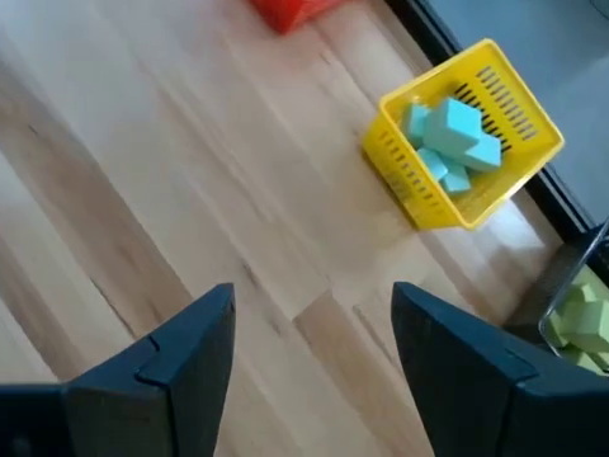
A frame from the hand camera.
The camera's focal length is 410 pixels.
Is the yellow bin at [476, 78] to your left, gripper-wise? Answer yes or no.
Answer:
no
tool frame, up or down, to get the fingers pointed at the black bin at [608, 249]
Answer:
down
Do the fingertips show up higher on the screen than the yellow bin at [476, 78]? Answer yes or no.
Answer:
no
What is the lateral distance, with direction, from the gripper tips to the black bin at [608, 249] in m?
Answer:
0.286m right
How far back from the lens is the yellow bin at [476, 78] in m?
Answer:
0.372m
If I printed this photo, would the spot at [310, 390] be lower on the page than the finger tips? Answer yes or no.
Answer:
yes
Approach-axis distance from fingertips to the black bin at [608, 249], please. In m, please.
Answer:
0.245m
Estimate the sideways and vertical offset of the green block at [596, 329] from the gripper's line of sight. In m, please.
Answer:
0.221m right, then 0.117m down
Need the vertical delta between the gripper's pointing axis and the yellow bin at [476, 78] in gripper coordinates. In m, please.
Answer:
0.054m up
